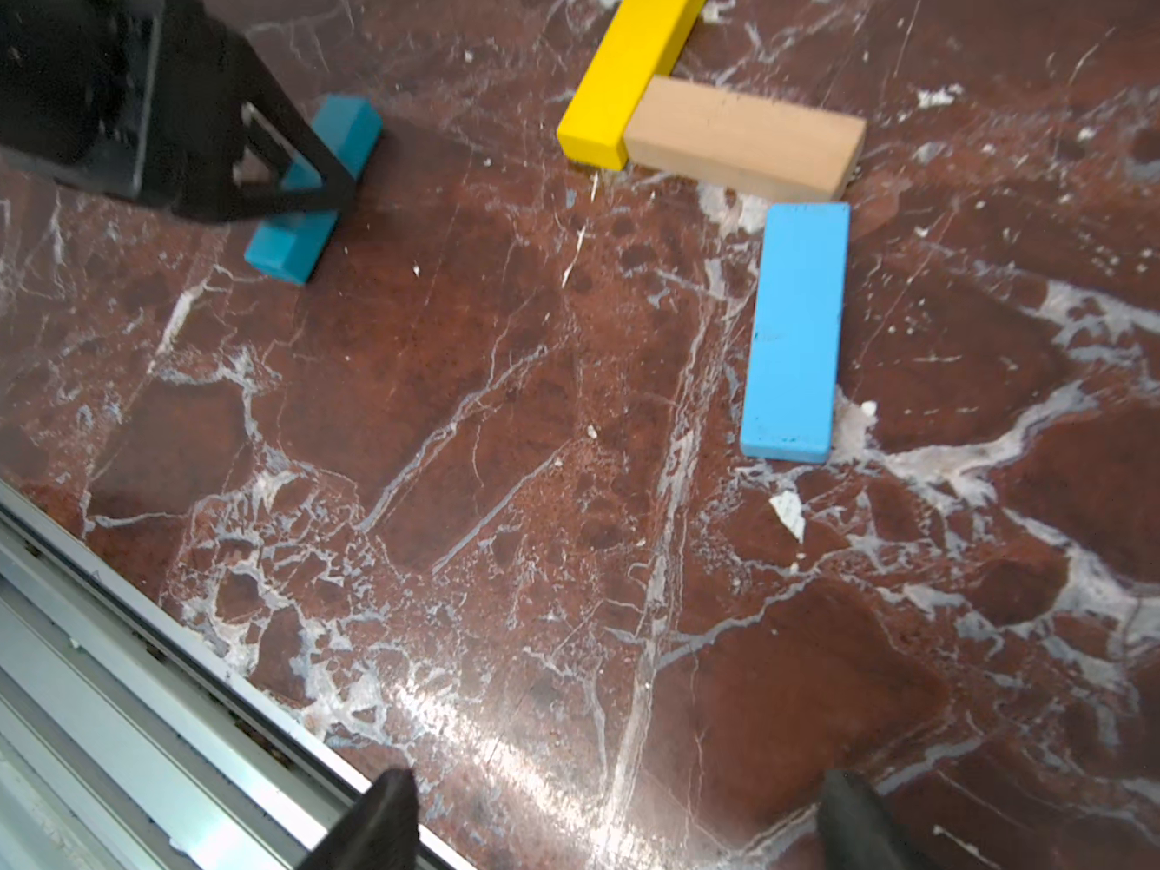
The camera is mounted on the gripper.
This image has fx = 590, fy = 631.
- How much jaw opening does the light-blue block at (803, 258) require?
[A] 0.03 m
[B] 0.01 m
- A
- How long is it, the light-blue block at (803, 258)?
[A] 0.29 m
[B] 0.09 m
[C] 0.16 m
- B
